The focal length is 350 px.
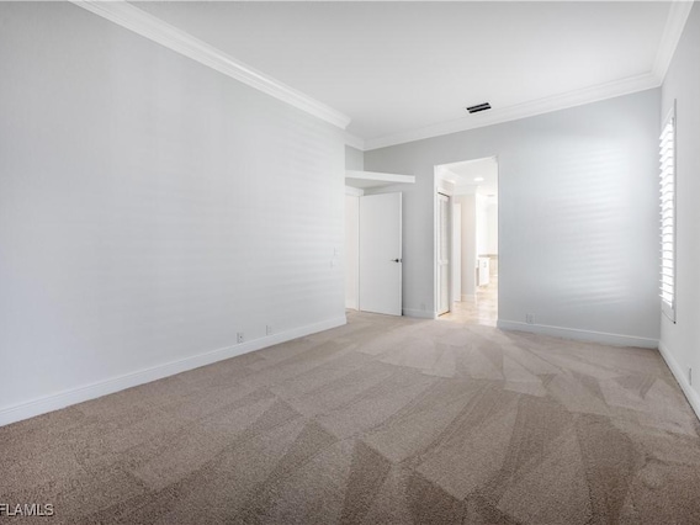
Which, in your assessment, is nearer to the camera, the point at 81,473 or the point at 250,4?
the point at 81,473

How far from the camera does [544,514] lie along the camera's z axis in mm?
1438

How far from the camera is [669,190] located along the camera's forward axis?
3.12 m

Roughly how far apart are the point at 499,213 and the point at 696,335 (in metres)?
2.73

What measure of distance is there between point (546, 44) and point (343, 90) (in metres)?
2.18

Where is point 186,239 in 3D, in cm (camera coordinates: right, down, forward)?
(-152, -21, 331)

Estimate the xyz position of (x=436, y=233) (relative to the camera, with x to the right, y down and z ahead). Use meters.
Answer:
(1.44, -0.47, 5.60)

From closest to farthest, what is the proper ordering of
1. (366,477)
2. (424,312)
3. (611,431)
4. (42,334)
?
(366,477), (611,431), (42,334), (424,312)

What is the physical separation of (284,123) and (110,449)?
361cm

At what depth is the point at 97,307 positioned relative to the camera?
274 cm

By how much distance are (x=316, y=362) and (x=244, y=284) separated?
3.85 feet

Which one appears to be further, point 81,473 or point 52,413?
point 52,413

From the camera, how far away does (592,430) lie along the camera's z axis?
2.10 metres

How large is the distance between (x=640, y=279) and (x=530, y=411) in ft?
8.75

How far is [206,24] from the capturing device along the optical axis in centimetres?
301

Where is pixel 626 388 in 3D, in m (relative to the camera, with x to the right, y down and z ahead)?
(2.26, 1.03, 2.72)

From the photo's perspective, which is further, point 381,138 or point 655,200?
point 381,138

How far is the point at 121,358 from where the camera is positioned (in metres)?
2.88

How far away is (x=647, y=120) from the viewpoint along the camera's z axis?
3769 millimetres

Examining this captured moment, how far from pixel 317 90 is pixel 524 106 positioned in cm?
270

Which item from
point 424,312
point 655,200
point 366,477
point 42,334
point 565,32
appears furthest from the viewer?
point 424,312

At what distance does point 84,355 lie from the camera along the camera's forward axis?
2.67m

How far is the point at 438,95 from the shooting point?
4258 millimetres
